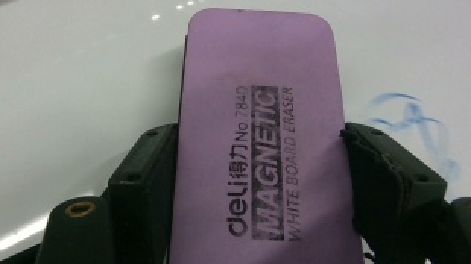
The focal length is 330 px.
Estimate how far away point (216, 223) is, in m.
0.079
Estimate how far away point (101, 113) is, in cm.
12.9
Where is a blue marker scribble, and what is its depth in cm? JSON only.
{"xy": [433, 134], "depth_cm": 13.3}
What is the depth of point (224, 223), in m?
0.079
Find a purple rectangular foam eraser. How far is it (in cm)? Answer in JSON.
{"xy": [266, 258], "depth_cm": 7.6}
